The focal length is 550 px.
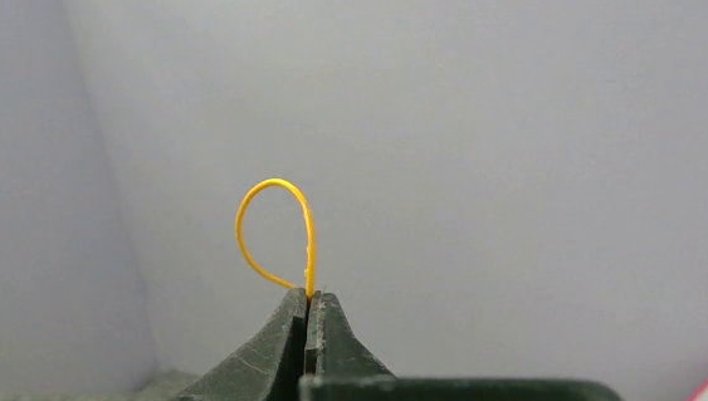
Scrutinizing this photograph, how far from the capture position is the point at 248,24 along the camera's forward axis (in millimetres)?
745

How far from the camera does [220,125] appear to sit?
82.3cm

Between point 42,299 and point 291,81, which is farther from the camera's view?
point 42,299

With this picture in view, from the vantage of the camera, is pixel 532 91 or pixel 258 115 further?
pixel 258 115

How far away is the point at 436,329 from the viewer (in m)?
0.76

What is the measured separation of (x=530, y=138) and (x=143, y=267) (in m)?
0.74

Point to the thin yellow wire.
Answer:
(276,181)

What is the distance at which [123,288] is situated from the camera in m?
1.00

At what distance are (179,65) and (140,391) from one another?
62.5cm

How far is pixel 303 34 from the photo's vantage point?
71.1cm

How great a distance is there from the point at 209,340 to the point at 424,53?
65.7cm

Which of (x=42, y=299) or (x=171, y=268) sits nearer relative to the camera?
(x=42, y=299)

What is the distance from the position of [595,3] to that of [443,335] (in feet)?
1.47

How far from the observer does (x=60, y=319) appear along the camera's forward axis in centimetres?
88.3

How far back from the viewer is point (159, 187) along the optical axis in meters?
0.93

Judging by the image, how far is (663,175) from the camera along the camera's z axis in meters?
0.58

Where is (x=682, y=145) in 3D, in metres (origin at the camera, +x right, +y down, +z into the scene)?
(0.328, -0.055, 0.560)

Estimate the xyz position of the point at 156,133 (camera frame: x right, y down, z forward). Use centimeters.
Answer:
(-32.4, -10.8, 88.8)
